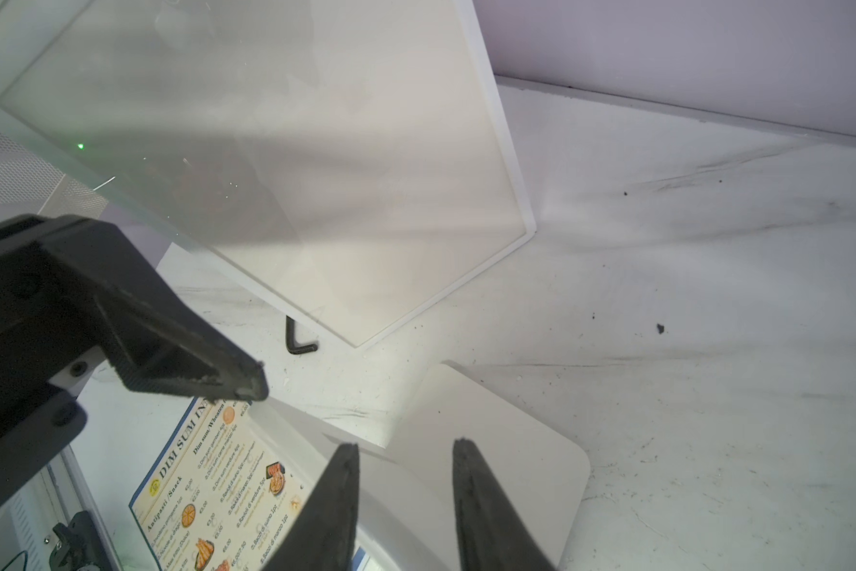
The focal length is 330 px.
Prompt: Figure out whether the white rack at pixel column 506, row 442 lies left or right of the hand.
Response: right

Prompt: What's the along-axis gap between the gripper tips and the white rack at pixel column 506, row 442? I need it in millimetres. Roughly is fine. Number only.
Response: 132

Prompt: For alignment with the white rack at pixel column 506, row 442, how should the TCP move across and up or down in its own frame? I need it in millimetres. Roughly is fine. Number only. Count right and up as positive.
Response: 90, -162

